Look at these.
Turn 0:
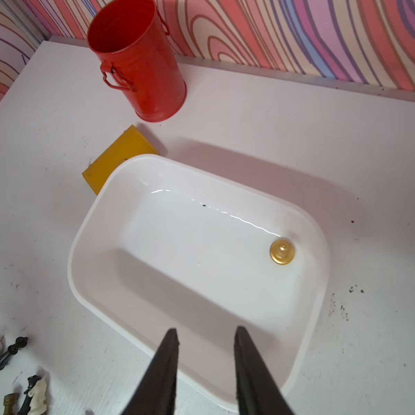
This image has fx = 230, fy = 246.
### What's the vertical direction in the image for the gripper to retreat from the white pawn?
up

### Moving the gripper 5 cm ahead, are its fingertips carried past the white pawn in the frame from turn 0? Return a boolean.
false

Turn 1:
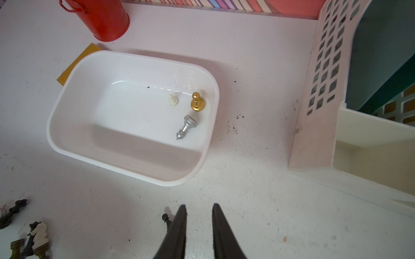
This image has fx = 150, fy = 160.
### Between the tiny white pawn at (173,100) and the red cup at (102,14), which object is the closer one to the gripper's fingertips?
tiny white pawn

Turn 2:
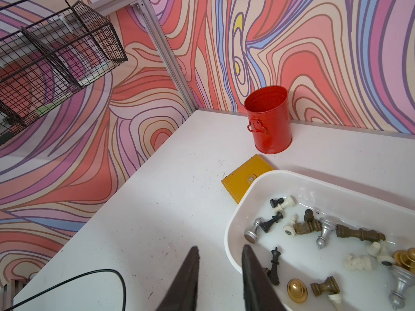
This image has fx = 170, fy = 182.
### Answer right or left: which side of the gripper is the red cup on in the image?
right

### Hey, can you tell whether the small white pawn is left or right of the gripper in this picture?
right

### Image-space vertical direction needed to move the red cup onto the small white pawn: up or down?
down

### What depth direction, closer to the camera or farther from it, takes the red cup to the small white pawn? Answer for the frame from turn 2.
closer

